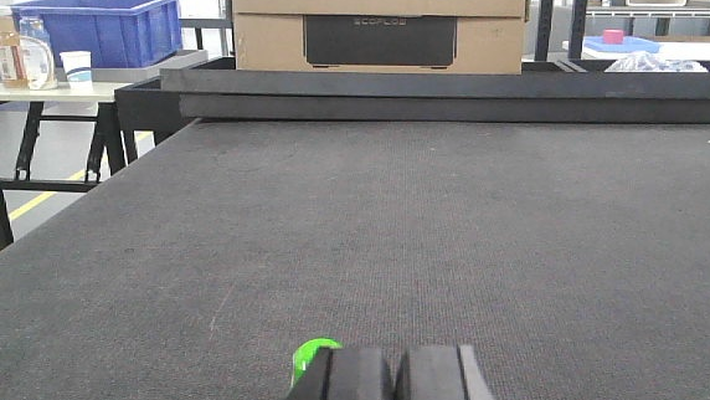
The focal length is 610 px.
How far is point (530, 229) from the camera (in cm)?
58.7
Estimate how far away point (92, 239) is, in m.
0.56
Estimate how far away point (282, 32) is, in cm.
100.9
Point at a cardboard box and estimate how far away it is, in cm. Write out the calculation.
Location: (379, 3)
Edge pixels: (232, 7), (526, 7)
Apparent span = 526 - 232 = 294 px
Real span: about 46.5 cm
Depth = focal length * real span / apparent span = 610 * 46.5 / 294 = 96.5 cm
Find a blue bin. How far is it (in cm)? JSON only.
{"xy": [92, 26], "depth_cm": 165.3}
